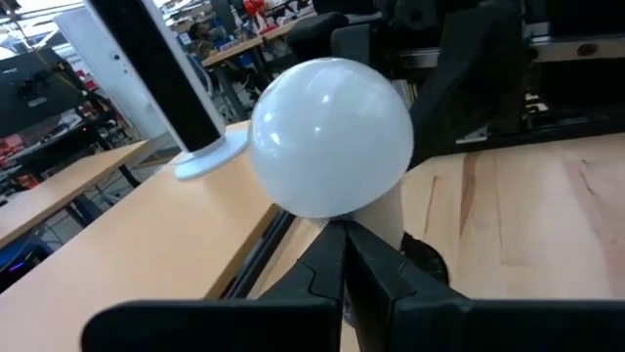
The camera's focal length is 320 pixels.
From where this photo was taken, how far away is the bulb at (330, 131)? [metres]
0.094 m, roughly.
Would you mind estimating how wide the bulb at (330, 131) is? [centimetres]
About 5.4 cm across.
